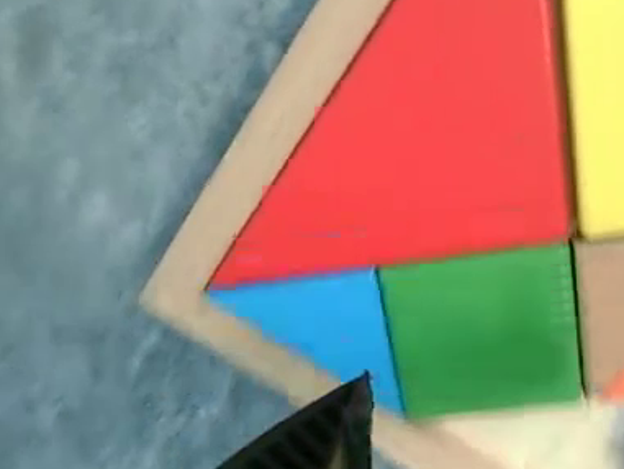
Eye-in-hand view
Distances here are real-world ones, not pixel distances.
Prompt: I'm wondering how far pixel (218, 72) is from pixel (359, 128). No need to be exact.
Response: 1 inch

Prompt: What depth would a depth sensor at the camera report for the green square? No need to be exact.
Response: 5 inches

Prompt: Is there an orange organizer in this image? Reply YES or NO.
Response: NO

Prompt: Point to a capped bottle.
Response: no capped bottle in view

